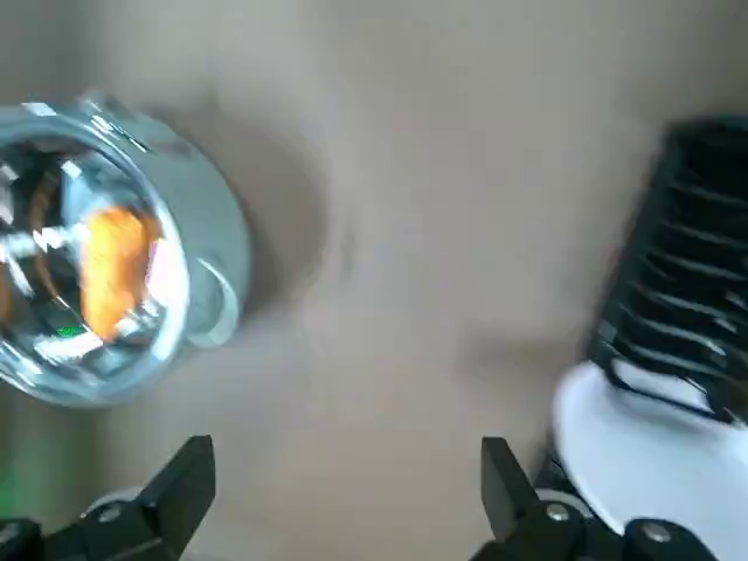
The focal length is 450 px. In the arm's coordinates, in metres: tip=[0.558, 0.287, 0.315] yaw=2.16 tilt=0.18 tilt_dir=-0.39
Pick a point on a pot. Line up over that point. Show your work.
Pot: at (208, 216)
Where the gripper would land: (414, 271)
Error right in the image ≈ -0.179 m
Error up in the image ≈ 0.058 m
Image right, in the arm's axes = (cos(yaw), sin(yaw)) = (cos(2.16), sin(2.16)) = (-0.556, 0.831)
Image up, in the arm's axes = (-sin(yaw), cos(yaw)) = (-0.831, -0.556)
Move = error right · image right + error up · image up = -0.179 · (-0.556, 0.831) + 0.058 · (-0.831, -0.556) = (0.051, -0.181) m
Goal = tip + move = (0.558, 0.287) + (0.051, -0.181) = (0.609, 0.106) m
Length of the move = √(0.051² + (-0.181)²) = 0.188 m
Lined up before moving (within 0.02 m)? 0.188 ≥ 0.02, so no
